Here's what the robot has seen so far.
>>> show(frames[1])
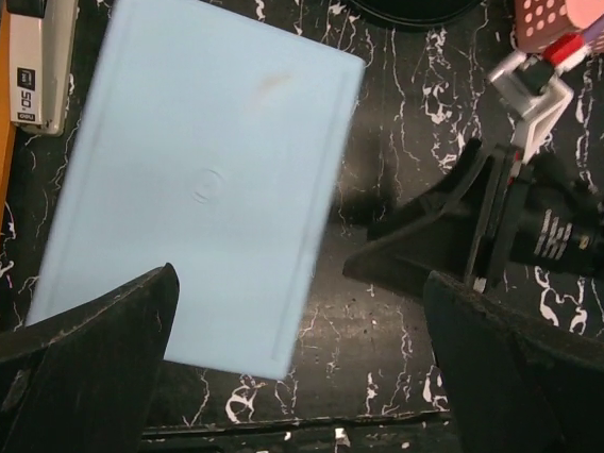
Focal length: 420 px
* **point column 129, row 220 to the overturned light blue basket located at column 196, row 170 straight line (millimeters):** 60
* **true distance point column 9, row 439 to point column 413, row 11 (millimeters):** 461
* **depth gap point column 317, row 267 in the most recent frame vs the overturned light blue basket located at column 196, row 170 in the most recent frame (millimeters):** 106
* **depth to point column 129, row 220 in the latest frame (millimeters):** 298
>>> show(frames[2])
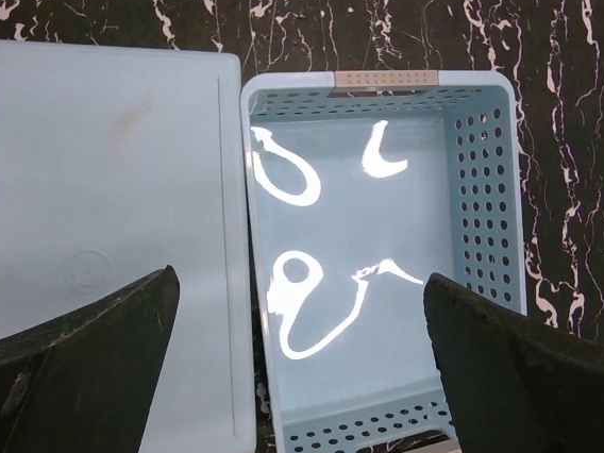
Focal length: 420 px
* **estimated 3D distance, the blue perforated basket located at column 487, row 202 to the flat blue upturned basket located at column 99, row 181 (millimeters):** 297
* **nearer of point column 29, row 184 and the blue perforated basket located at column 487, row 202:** point column 29, row 184
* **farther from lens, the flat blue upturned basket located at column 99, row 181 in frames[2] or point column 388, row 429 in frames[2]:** point column 388, row 429 in frames[2]
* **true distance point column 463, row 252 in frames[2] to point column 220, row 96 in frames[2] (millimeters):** 265
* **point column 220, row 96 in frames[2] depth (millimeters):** 261
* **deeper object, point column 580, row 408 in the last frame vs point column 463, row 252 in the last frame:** point column 463, row 252 in the last frame
